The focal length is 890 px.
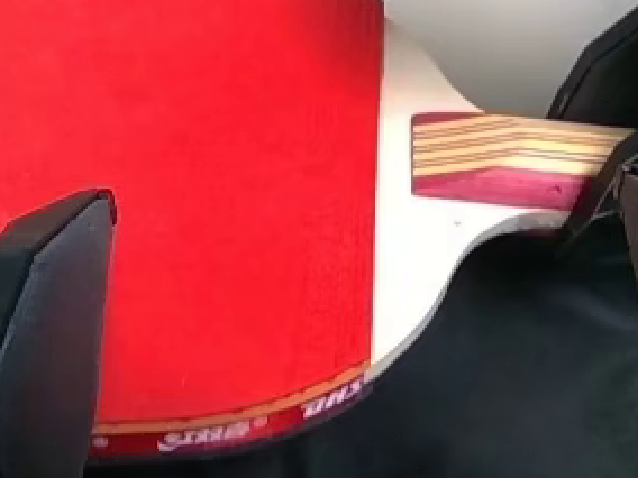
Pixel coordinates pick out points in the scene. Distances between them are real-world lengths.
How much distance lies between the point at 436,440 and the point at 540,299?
4.5 centimetres

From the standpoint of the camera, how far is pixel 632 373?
209 mm

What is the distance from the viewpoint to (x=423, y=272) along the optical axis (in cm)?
17.3

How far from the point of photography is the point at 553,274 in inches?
8.66

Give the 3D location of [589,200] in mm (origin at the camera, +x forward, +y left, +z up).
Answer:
(184, -56, 8)

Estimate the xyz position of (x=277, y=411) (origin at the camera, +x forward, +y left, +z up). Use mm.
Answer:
(152, 7, -29)

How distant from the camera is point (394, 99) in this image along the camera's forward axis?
0.668 feet

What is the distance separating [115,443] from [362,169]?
0.251 ft

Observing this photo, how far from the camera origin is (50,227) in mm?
106

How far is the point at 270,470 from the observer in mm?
189

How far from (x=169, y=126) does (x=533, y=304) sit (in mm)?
96

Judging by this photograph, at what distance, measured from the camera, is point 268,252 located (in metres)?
0.17

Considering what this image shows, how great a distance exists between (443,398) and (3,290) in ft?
0.42

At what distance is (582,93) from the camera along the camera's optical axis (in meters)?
0.22

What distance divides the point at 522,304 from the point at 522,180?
0.04m

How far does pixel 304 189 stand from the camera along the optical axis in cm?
18.3

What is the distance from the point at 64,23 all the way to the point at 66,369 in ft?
0.41

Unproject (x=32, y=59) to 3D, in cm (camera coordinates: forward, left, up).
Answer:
(19.7, 6.5, 4.1)
